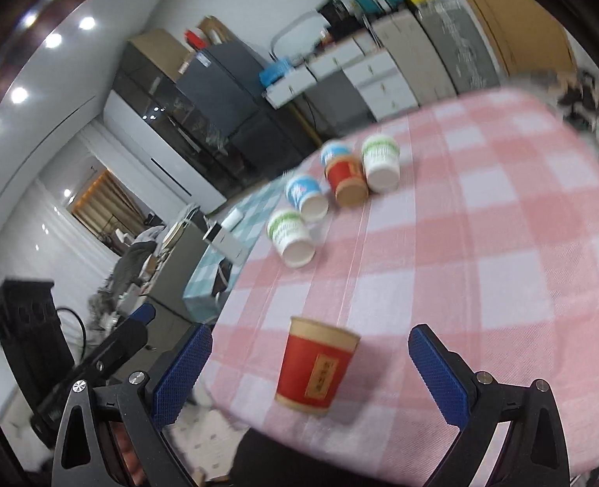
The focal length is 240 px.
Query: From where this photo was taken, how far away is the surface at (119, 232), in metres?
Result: 3.462 m
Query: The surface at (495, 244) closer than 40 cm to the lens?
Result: Yes
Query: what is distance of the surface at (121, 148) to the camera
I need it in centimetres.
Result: 241.7 cm
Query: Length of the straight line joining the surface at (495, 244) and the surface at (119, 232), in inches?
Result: 188.7 in
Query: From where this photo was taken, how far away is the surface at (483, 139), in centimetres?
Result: 28.8 cm
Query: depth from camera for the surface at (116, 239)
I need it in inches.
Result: 136.3 in
